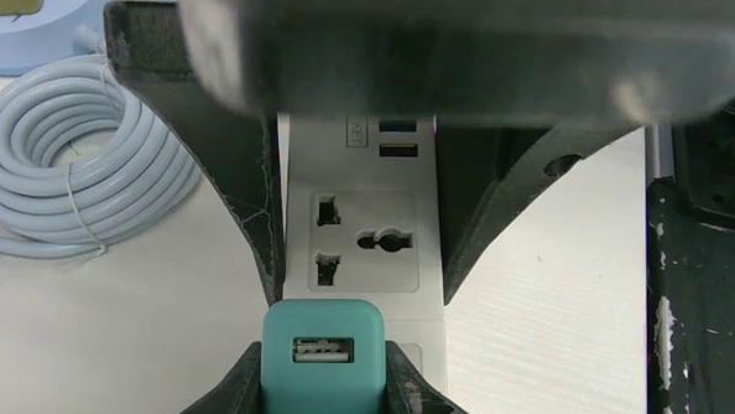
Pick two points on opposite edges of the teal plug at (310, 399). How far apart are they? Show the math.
Physical size ~ 2.4 cm
Opposite edges: (261, 399), (382, 399)
Size in pixels = 382 - 261 = 121 px
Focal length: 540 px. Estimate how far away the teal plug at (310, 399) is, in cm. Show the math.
Depth = focal length * physical size / size in pixels = 540 * 2.4 / 121 = 10.7 cm
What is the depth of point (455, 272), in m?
0.16
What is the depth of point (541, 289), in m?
0.25
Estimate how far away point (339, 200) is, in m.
0.17
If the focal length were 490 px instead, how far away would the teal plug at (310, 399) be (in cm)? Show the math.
Depth = focal length * physical size / size in pixels = 490 * 2.4 / 121 = 9.7 cm
